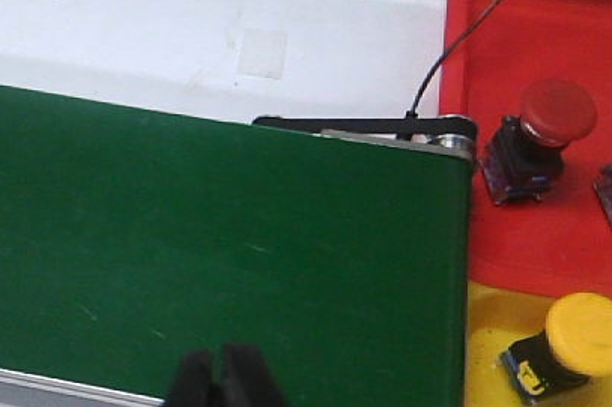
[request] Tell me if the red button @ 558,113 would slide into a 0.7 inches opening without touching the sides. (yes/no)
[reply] no
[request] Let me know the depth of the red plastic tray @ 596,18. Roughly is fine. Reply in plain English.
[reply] Roughly 20 inches from the viewpoint.
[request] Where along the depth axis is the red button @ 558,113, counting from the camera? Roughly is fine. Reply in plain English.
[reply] The red button @ 558,113 sits about 15 inches away.
